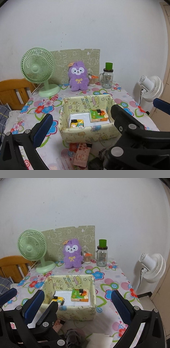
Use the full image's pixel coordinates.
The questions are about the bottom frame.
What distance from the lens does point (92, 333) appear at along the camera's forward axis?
0.174 m

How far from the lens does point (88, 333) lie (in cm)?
18.7

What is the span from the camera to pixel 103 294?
1.127 ft

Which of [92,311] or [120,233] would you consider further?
[120,233]

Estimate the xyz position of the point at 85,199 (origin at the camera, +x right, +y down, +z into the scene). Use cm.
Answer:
(2.2, -47.7, 46.8)

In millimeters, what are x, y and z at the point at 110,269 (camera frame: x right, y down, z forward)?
(176, 45, 525)

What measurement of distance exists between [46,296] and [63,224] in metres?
0.520

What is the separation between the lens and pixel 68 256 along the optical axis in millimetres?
546

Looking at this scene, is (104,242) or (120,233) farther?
(120,233)

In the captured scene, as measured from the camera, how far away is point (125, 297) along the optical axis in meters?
0.311

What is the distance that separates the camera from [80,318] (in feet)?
0.719

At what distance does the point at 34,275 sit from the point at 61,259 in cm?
27.1

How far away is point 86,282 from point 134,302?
240 millimetres

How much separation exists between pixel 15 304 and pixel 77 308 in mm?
351

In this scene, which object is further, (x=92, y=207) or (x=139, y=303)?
(x=92, y=207)

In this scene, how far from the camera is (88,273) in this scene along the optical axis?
0.502 meters

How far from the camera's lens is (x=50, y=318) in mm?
71

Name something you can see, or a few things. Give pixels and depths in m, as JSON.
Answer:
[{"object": "table", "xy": [115, 281], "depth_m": 0.416}, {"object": "yellow fabric box", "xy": [78, 312], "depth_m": 0.198}]
